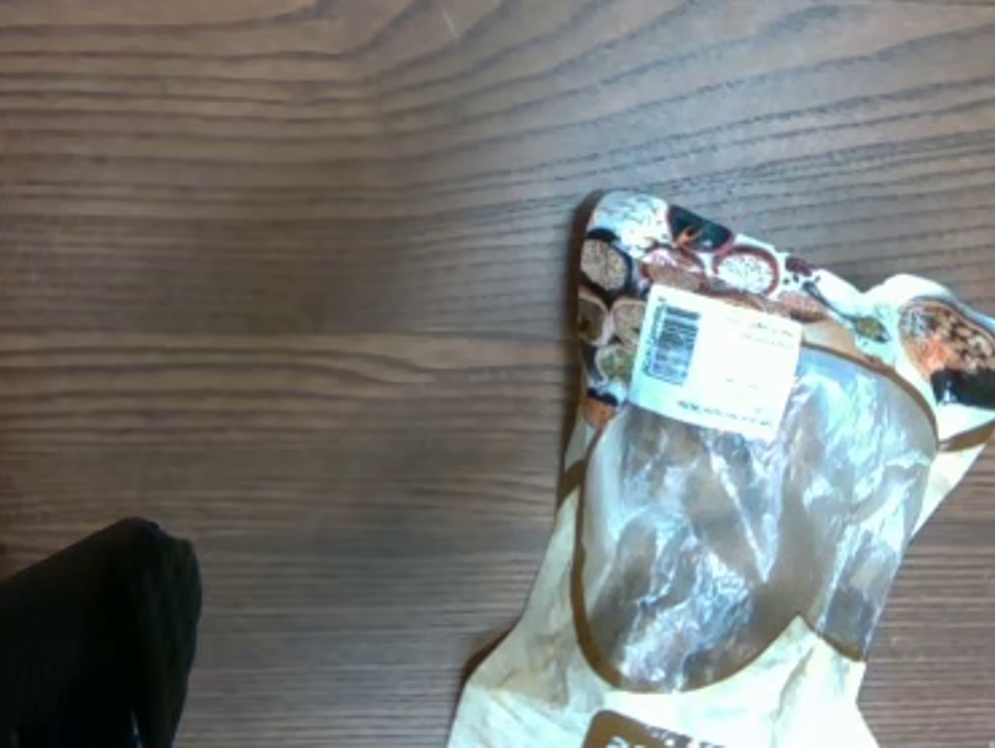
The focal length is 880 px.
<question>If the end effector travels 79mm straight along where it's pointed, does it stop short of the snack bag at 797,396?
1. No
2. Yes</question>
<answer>2</answer>
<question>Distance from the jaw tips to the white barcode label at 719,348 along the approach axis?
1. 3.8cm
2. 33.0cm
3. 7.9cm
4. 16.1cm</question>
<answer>4</answer>
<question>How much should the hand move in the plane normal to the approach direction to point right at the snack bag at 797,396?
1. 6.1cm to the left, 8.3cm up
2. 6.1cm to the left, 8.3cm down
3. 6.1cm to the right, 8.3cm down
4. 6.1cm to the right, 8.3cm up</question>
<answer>3</answer>
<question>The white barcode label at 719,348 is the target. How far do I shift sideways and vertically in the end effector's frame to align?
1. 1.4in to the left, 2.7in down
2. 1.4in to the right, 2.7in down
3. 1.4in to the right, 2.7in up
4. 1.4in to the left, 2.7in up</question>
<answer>2</answer>
